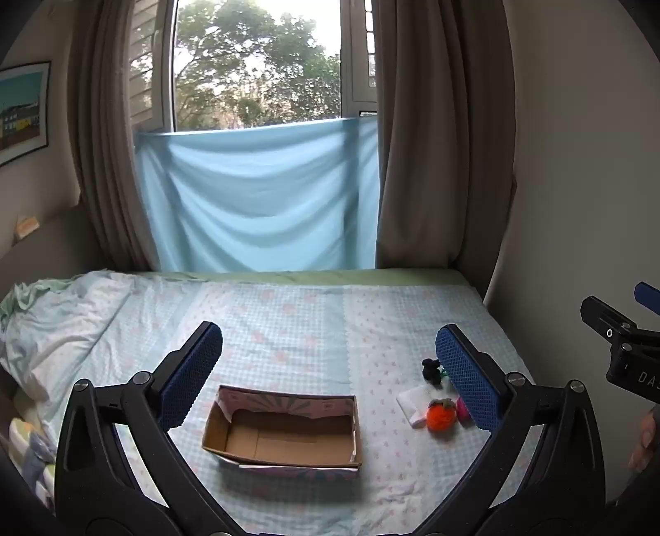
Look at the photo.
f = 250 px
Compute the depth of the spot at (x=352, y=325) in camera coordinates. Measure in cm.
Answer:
80.8 centimeters
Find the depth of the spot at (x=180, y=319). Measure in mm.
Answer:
813 millimeters
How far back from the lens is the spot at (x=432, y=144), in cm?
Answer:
80.4 centimeters
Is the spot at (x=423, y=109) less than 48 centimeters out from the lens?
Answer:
no
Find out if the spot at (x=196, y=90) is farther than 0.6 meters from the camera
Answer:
yes
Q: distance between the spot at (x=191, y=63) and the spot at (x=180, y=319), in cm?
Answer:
119.6 centimeters
